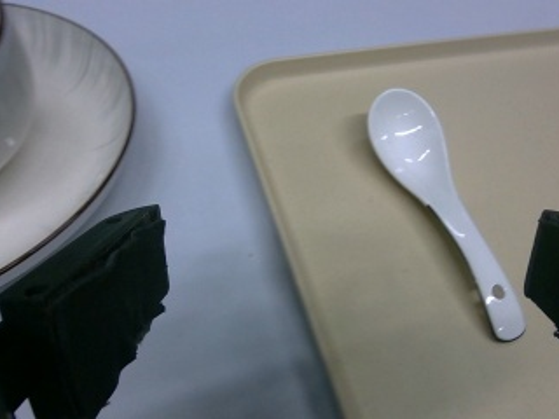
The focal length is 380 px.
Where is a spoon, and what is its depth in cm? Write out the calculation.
Pixel: (439, 192)
Opposite edges: (384, 92), (509, 341)
Span in pixels = √((509 - 384)² + (341 - 92)²) = 279 px
Actual span ≈ 13.7 cm
Distance = focal length × actual span / span in pixels = 380 × 13.7 / 279 = 18.7 cm
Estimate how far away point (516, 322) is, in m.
0.166
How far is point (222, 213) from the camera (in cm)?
18.4
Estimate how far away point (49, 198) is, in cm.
16.4
